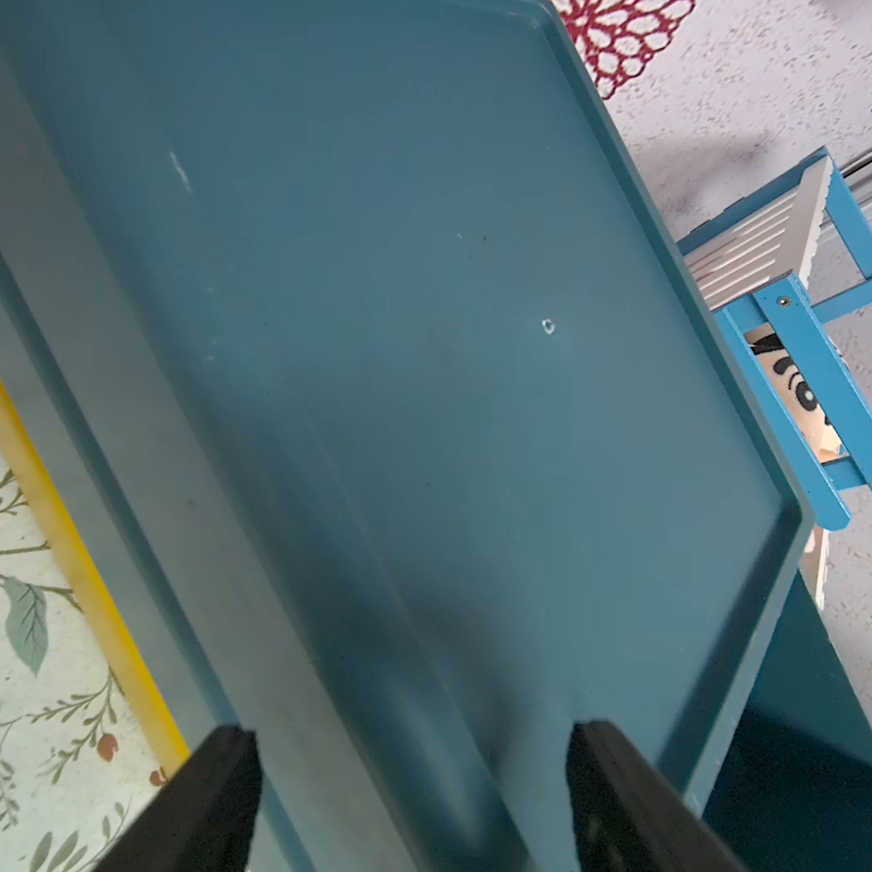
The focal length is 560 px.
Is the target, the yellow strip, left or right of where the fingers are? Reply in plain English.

To bring the tool in line with the yellow strip, nudge it left.

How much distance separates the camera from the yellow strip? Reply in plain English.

Looking through the camera, the yellow strip is about 23.6 cm away.

